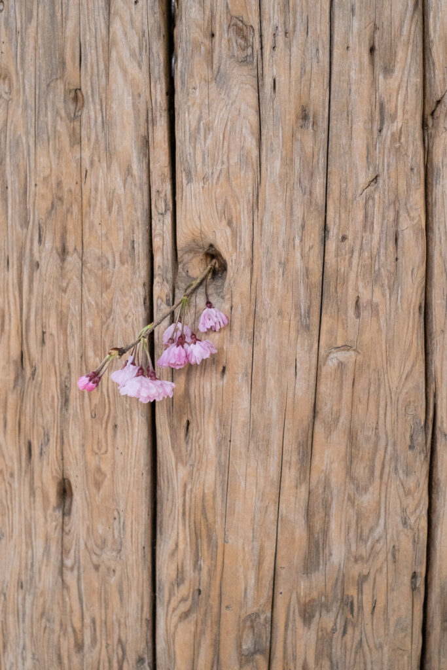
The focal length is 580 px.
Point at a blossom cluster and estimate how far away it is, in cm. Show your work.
Pixel: (170, 356)
Edges: (82, 390), (225, 316)
Apparent size = √((225 - 82)² + (390 - 316)²) = 161 px
True size ≈ 11.3 cm
Distance from the camera = focal length × true size / apparent size = 580 × 11.3 / 161 = 40.7 cm
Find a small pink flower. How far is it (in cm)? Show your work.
Pixel: (146, 387)
Edges: (120, 386), (173, 388)
Apparent size = √((173 - 120)² + (388 - 386)²) = 53 px
True size ≈ 3.6 cm
Distance from the camera = focal length × true size / apparent size = 580 × 3.6 / 53 = 39.4 cm
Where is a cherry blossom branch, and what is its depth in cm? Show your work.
Pixel: (167, 312)
Edges: (114, 356), (216, 264)
Apparent size = √((216 - 114)² + (356 - 264)²) = 137 px
True size ≈ 10.0 cm
Distance from the camera = focal length × true size / apparent size = 580 × 10.0 / 137 = 42.3 cm
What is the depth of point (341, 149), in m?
0.438
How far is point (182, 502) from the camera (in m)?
0.458
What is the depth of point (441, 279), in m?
0.445
